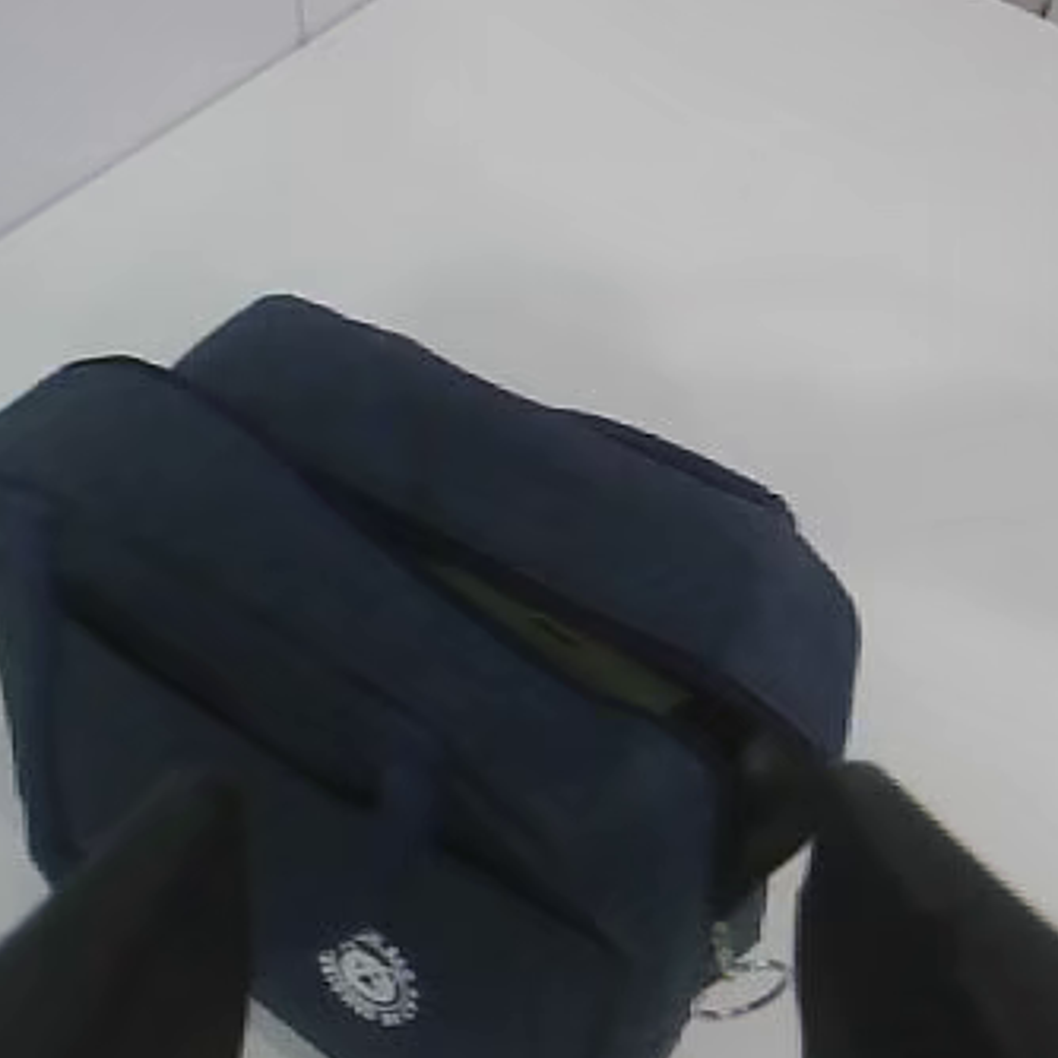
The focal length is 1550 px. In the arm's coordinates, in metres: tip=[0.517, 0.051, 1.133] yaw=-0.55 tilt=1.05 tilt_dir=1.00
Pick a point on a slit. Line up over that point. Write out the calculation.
Slit: pixel (559, 631)
Where the gripper would land: below the image
Offset right in the image ≈ 0.020 m
Offset up in the image ≈ 0.152 m
Image right, in the arm's axes = (cos(yaw), sin(yaw)) = (cos(-0.55), sin(-0.55)) = (0.853, -0.523)
Image up, in the arm's axes = (-sin(yaw), cos(yaw)) = (0.523, 0.853)
Move = offset right × image right + offset up × image up = 0.020 × (0.853, -0.523) + 0.152 × (0.523, 0.853) = (0.097, 0.119) m
Goal = tip + move = (0.517, 0.051) + (0.097, 0.119) = (0.614, 0.170) m
Distance to move = √(0.097² + 0.119²) = 0.154 m
Lined up before moving (within 0.02 m)? 0.154 ≥ 0.02, so no
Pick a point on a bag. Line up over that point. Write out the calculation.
Bag: pixel (397, 676)
Where the gripper would land: below the image
Offset right in the image ≈ -0.017 m
Offset up in the image ≈ 0.131 m
Image right, in the arm's axes = (cos(yaw), sin(yaw)) = (cos(-0.55), sin(-0.55)) = (0.853, -0.523)
Image up, in the arm's axes = (-sin(yaw), cos(yaw)) = (0.523, 0.853)
Move = offset right × image right + offset up × image up = -0.017 × (0.853, -0.523) + 0.131 × (0.523, 0.853) = (0.054, 0.121) m
Goal = tip + move = (0.517, 0.051) + (0.054, 0.121) = (0.571, 0.172) m
Distance to move = √(0.054² + 0.121²) = 0.133 m
Lined up before moving (within 0.02 m)? 0.133 ≥ 0.02, so no
